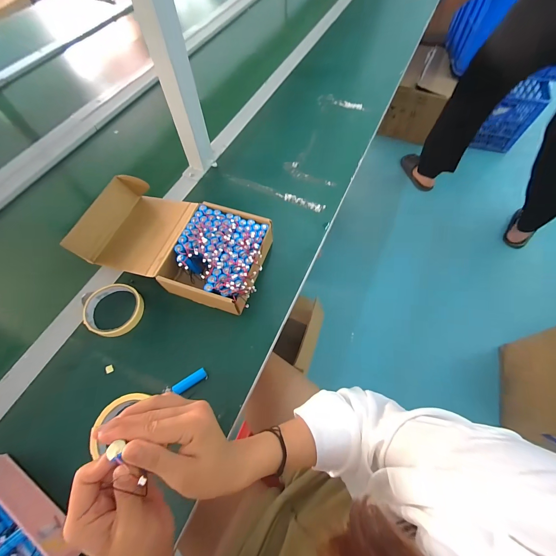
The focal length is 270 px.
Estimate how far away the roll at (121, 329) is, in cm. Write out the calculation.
Endpoints: (82, 310), (143, 310)
True size ≈ 9.9 cm
Size in pixels = 143 − 82 = 61 px
Distance from the camera = focal length × true size ÷ size in pixels = 270 × 9.9 ÷ 61 = 43.8 cm
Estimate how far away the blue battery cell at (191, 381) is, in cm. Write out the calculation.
Endpoints: (172, 392), (206, 371)
True size ≈ 5.6 cm
Size in pixels = √((206 − 172)² + (392 − 371)²) = 40 px
Distance from the camera = focal length × true size ÷ size in pixels = 270 × 5.6 ÷ 40 = 37.8 cm
